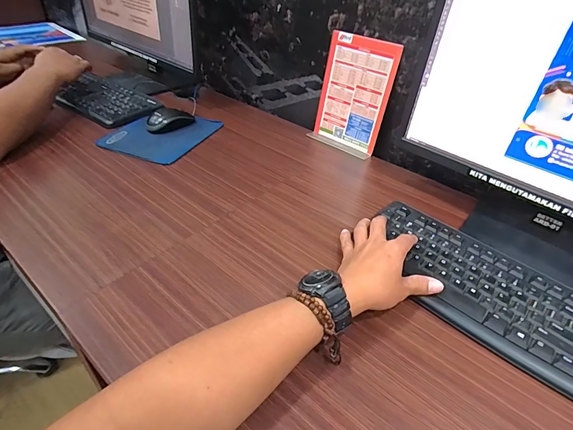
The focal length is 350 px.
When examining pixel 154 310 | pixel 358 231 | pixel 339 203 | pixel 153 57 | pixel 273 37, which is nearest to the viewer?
pixel 154 310

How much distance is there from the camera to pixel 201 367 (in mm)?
276

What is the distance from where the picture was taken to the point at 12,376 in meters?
1.026

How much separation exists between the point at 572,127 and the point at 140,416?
0.553 m

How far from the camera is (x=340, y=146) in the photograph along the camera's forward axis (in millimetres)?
778

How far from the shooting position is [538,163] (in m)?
0.472

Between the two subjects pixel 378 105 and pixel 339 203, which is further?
pixel 378 105

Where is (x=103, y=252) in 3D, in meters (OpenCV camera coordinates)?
(-0.243, 0.050, 0.464)

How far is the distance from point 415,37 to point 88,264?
62.8cm

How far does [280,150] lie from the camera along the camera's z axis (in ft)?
2.403

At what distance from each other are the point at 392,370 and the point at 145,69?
98.4 cm

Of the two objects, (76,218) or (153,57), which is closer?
(76,218)

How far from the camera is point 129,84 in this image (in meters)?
0.902

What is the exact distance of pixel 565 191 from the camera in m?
0.463

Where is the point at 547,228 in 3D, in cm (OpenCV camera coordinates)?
(39.6, 2.1, 53.0)

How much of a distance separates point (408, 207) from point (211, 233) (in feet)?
1.022

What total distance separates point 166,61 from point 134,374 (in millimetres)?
822

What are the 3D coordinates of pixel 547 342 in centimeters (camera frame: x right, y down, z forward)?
(28.2, 13.8, 37.8)

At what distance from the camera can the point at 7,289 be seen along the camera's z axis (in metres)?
0.738

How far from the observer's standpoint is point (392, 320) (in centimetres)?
41.3

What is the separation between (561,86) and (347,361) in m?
0.414

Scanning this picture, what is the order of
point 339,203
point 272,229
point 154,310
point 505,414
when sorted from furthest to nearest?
point 339,203
point 272,229
point 154,310
point 505,414
